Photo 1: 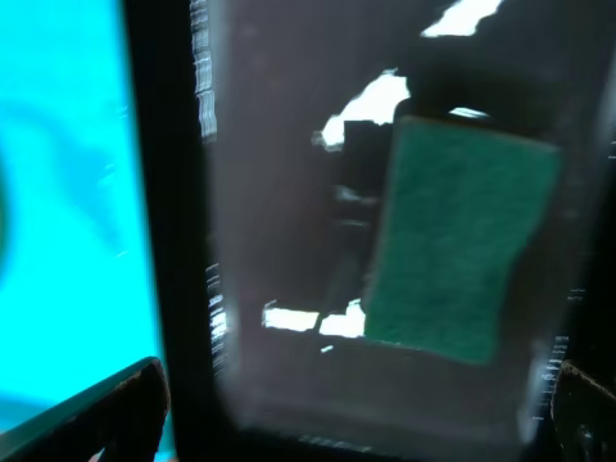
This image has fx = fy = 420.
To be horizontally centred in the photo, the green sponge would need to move left.
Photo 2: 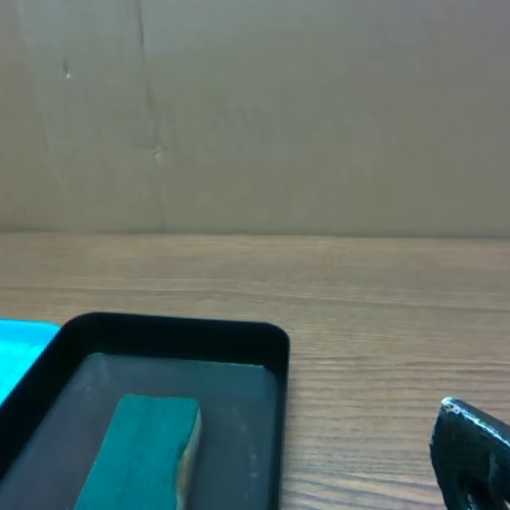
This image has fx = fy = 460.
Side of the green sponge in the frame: left.
